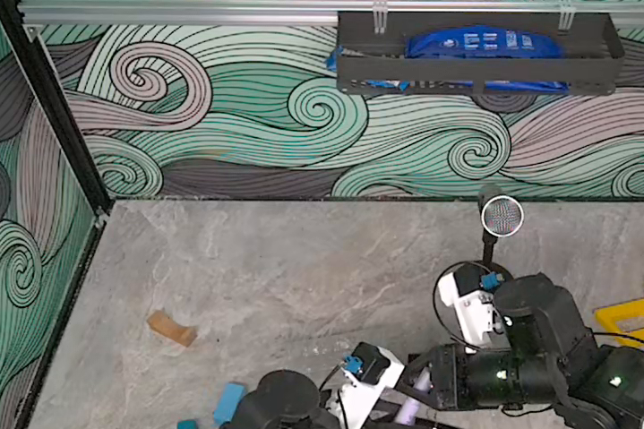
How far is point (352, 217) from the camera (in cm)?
121.2
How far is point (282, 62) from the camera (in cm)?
107.1
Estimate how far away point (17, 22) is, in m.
0.97
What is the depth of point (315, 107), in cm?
113.0
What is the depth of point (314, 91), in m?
1.11
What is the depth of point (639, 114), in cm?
113.9
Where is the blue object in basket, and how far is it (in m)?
(454, 43), 0.945 m
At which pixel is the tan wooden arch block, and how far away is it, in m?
(158, 321), 1.053 m
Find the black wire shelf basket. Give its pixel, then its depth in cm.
(381, 53), 94.1 cm
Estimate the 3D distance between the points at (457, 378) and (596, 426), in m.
0.14
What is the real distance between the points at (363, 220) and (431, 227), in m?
0.13
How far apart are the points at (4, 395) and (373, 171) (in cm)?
70.3
